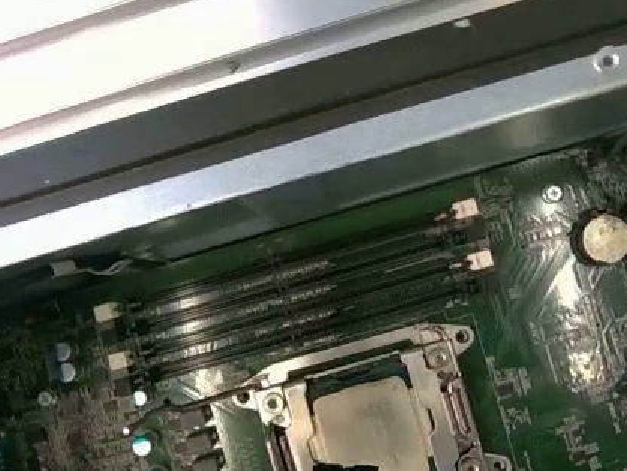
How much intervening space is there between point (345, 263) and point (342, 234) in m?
0.012

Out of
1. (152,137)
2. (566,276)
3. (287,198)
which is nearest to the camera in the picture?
(152,137)

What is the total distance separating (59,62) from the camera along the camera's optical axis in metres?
0.284

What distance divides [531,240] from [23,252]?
0.657 feet

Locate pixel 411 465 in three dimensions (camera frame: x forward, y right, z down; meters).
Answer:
(0.233, 0.039, 0.092)

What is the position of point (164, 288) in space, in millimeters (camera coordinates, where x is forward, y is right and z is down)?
(249, -63, 22)

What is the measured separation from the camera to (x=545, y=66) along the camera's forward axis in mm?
100

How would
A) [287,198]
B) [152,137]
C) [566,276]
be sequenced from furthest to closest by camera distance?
[566,276] → [287,198] → [152,137]

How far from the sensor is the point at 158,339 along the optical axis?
9.70 inches

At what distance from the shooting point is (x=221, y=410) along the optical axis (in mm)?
245

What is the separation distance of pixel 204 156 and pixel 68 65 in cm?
21.8

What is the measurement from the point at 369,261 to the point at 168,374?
0.314 ft

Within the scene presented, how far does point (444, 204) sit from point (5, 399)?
203mm

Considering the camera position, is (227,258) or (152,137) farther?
(227,258)

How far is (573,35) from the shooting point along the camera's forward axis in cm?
10.0

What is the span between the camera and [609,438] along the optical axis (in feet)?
0.783

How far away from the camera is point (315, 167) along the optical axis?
0.101 metres

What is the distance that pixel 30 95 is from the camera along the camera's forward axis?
284mm

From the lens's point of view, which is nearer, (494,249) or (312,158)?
(312,158)

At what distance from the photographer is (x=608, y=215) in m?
0.239

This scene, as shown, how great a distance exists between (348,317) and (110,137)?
0.524ft

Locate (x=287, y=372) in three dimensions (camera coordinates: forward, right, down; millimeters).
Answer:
(244, -11, 57)

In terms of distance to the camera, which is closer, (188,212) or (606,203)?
(188,212)
